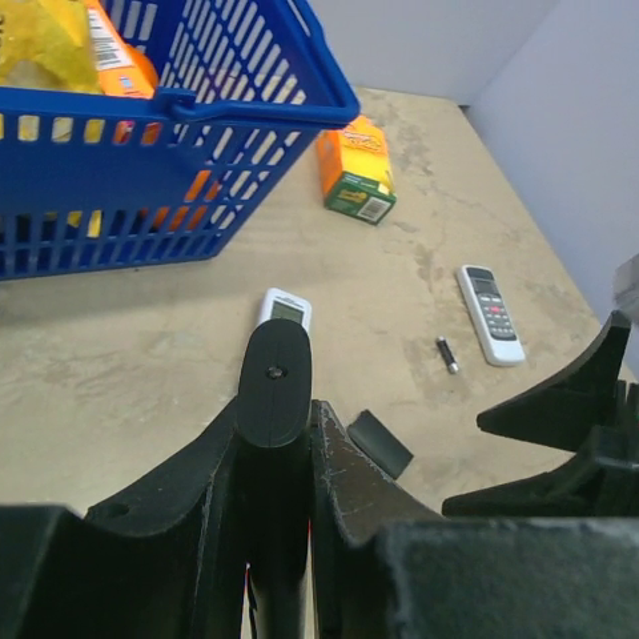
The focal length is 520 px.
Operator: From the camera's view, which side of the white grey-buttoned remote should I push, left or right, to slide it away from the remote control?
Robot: left
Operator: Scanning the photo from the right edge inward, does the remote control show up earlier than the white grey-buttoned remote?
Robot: no
